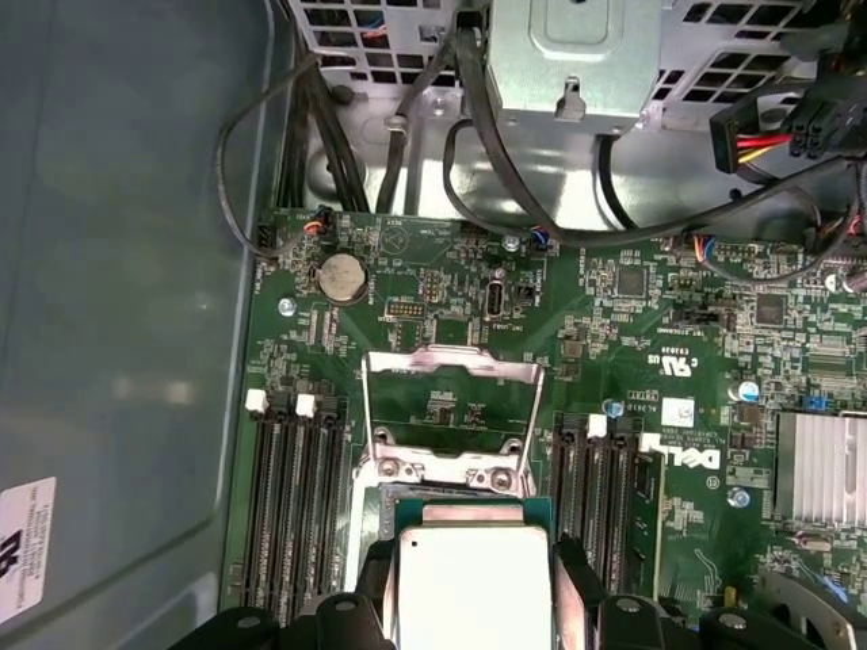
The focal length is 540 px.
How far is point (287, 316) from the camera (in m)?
0.233
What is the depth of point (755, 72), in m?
0.211
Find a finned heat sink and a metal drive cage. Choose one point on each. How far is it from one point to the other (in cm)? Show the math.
Finned heat sink: at (820, 467), depth ~ 20.9 cm
Metal drive cage: at (569, 56), depth ~ 15.1 cm
Difference across the image ~ 17.4 cm
Depth difference = 20.9 - 15.1 = 5.8 cm
Straight-line distance = sqrt(difference across the image**2 + depth difference**2) = sqrt(17.4**2 + 5.8**2) = 18.3 cm
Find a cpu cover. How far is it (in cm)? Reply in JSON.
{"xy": [454, 363], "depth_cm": 22.3}
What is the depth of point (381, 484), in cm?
22.1
